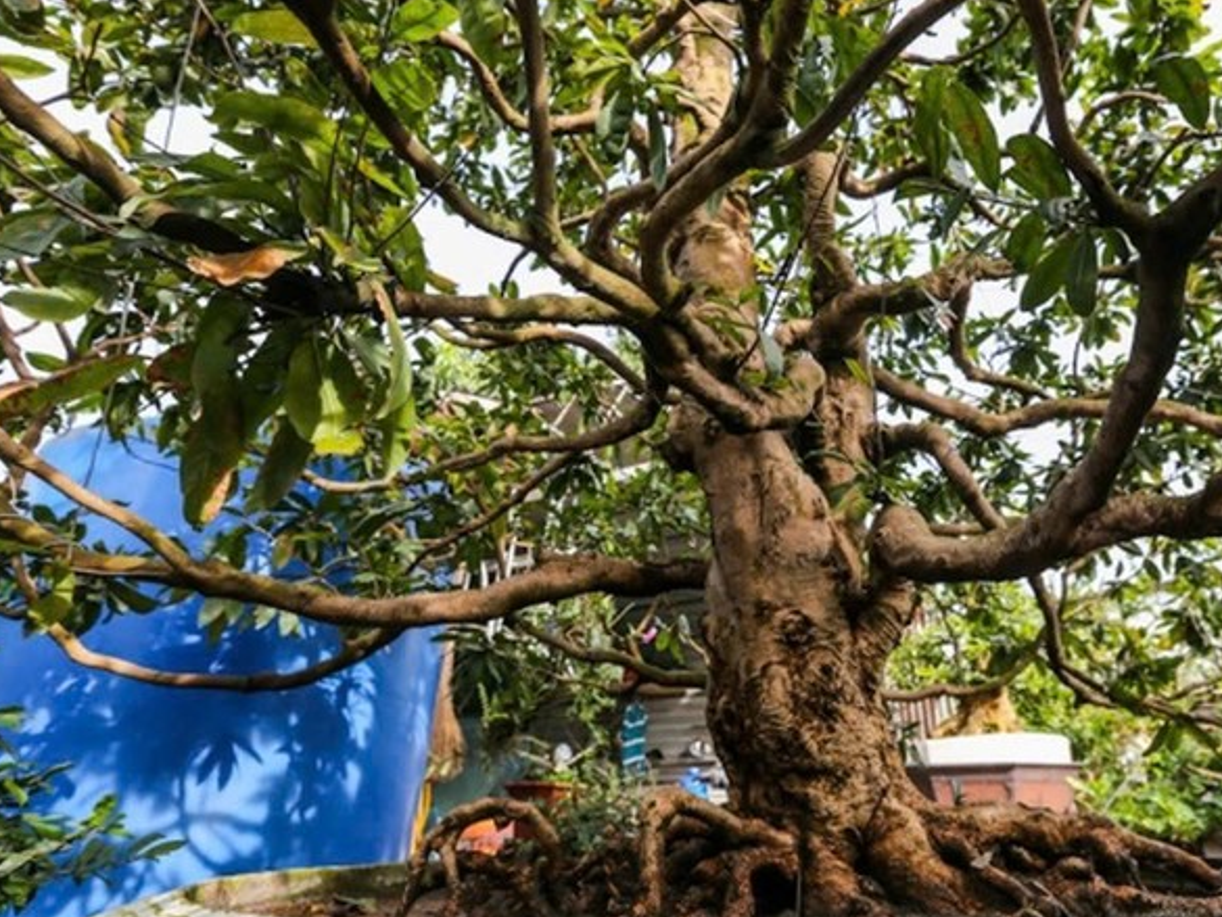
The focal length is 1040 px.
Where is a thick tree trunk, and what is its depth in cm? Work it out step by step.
Position in the image: (807, 679)
Opposite edges: (736, 437), (865, 905)
Apparent span = sqrt((865 - 736)**2 + (905 - 437)**2) = 485 px
Physical span ~ 72.2 cm
Distance from the camera = focal length * physical span / apparent span = 1040 * 72.2 / 485 = 154.8 cm
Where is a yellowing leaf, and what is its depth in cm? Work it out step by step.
Position in the image: (241, 264)
Opposite edges: (191, 270), (295, 253)
Apparent span = sqrt((295 - 191)**2 + (270 - 253)**2) = 105 px
Physical span ~ 8.0 cm
Distance from the camera = focal length * physical span / apparent span = 1040 * 8.0 / 105 = 79.2 cm
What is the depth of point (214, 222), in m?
0.857
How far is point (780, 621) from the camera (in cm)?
157.4
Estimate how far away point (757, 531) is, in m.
1.677
